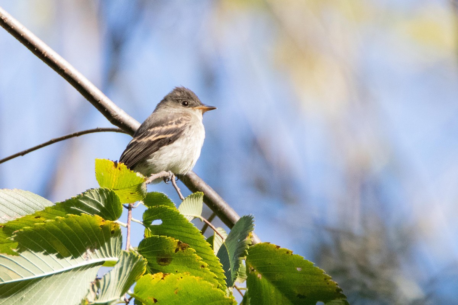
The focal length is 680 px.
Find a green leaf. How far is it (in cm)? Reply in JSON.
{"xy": [182, 234], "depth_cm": 54.5}
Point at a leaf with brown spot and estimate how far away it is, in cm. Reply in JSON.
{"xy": [174, 258], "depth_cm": 53.3}
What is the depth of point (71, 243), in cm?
51.4
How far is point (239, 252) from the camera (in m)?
0.541
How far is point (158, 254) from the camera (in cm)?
53.3
